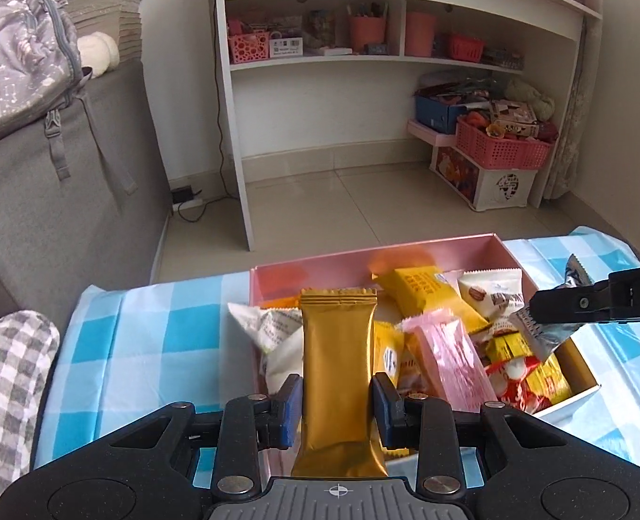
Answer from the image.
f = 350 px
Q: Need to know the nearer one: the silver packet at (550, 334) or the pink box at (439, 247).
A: silver packet
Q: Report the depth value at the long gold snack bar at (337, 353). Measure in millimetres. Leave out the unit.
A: 151
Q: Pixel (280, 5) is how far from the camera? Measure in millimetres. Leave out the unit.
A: 839
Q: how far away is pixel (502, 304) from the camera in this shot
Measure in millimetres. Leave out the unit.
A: 254
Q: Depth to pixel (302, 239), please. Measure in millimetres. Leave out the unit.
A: 959
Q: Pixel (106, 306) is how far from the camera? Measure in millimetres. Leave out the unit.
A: 337
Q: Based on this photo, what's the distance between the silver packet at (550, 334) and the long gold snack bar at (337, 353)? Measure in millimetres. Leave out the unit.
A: 117
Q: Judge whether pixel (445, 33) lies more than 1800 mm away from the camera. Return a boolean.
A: False
